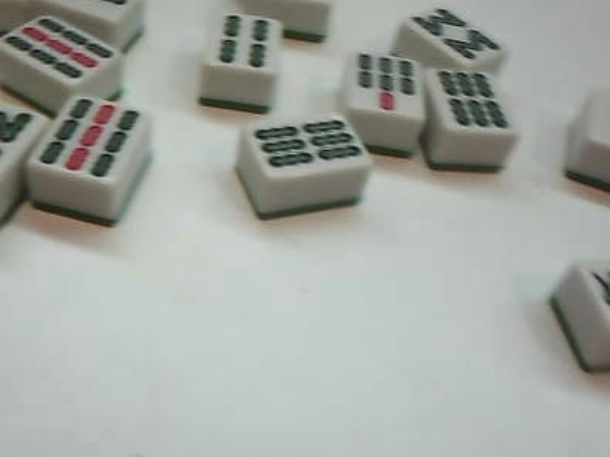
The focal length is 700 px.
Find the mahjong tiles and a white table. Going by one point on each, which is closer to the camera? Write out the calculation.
Mahjong tiles: pixel (303, 164), depth: about 25.5 cm
White table: pixel (348, 358), depth: about 22.5 cm
Depths: 22.5 < 25.5
Closer: white table
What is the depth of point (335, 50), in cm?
35.0
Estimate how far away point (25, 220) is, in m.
0.249
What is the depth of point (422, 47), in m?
0.329
